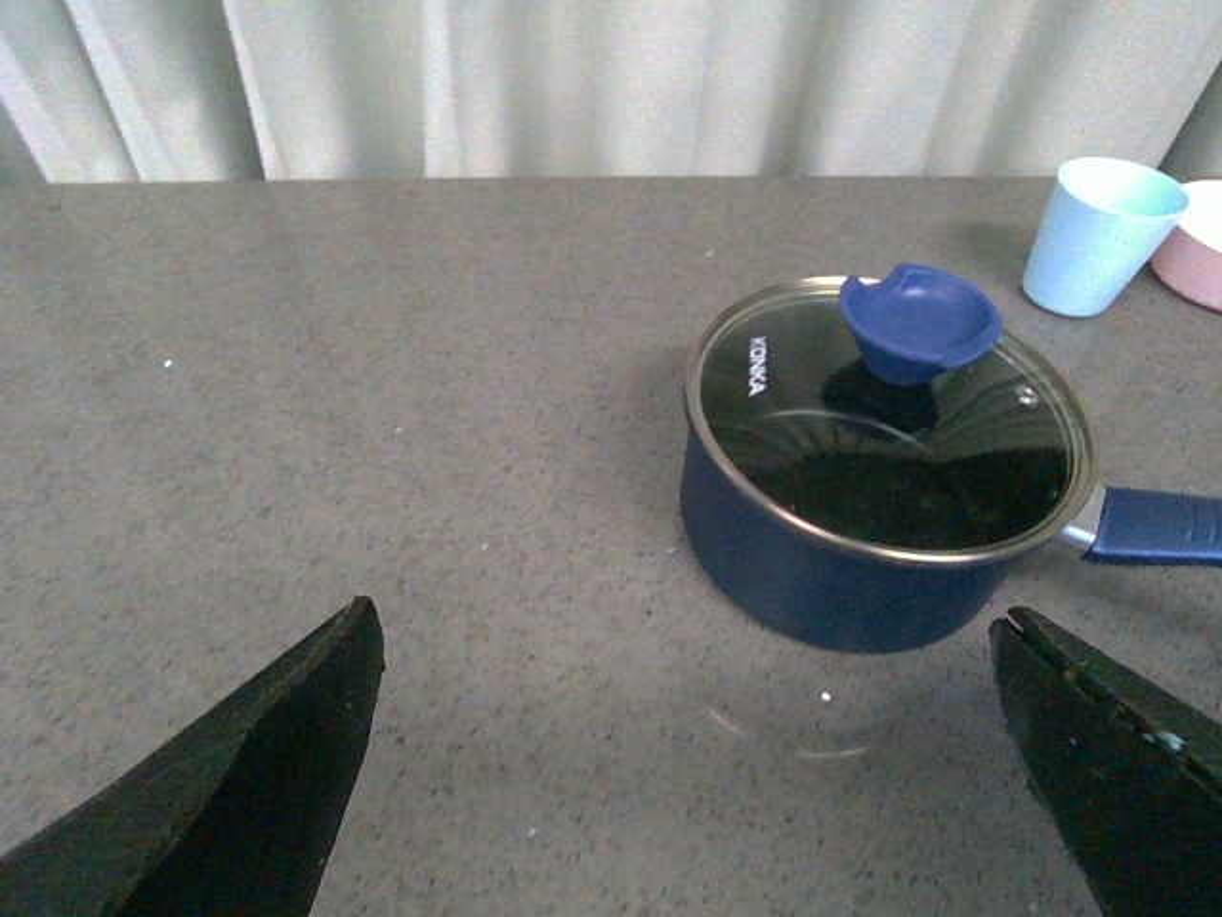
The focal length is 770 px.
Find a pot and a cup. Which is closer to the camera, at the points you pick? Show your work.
Pot: at (875, 558), depth ≈ 26.7 cm
Cup: at (1083, 228), depth ≈ 46.7 cm
Depths: 26.7 < 46.7
Closer: pot
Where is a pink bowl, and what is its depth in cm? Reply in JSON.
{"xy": [1186, 262], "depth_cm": 52.2}
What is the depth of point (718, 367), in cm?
33.9
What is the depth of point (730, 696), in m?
0.323
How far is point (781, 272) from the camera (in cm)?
54.2
